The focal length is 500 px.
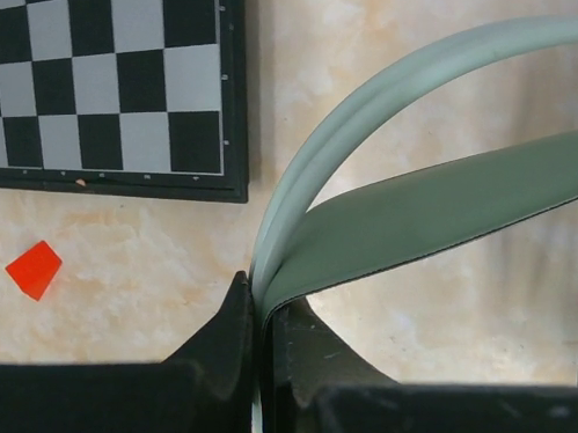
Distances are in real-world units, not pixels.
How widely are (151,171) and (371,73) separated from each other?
0.14 m

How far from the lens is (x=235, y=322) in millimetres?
98

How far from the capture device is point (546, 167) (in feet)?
0.41

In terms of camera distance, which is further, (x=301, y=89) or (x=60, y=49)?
(x=60, y=49)

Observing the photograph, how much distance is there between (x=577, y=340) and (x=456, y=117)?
4.85 inches

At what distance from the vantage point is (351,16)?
0.850 ft

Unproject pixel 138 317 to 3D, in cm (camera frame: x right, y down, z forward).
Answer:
(-10.8, 7.3, 35.5)

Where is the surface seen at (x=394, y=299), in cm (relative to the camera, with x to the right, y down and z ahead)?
(5.8, 4.6, 27.8)

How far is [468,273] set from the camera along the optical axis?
260 millimetres

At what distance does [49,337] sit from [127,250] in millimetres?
121

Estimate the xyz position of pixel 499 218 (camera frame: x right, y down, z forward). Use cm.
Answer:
(4.8, 0.0, 11.7)

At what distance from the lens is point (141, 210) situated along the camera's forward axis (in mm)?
336

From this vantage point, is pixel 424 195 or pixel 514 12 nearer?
pixel 424 195

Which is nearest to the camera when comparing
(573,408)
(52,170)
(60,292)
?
(573,408)

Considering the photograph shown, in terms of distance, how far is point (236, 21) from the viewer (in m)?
0.27

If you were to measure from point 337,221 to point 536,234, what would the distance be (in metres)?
0.16

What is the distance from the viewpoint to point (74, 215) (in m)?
0.36

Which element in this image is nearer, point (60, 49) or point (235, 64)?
point (235, 64)

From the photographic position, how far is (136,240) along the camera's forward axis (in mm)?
342

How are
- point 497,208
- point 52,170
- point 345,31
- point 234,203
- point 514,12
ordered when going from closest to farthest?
point 497,208 → point 514,12 → point 345,31 → point 234,203 → point 52,170

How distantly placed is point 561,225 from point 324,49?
14.6 centimetres

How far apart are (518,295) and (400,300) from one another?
0.06m

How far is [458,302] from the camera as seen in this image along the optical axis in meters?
0.27
